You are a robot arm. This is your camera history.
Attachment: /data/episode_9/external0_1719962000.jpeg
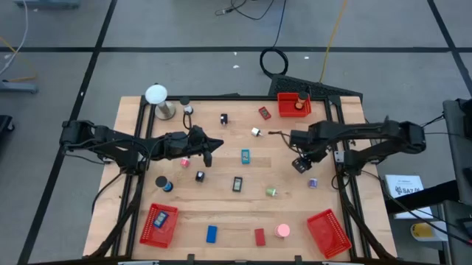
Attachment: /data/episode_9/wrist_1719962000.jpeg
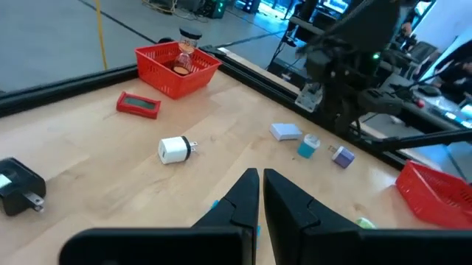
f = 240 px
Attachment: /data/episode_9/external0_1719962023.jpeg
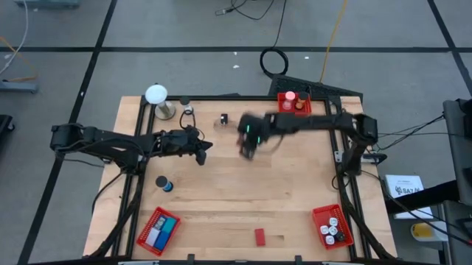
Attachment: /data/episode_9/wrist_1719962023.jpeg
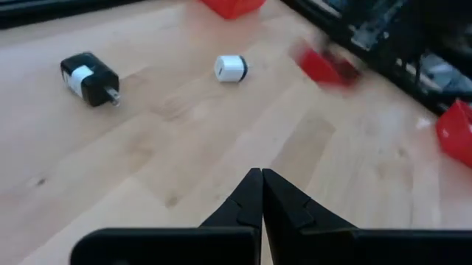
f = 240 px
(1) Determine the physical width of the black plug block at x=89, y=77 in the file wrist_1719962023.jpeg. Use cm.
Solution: approximately 3.8 cm
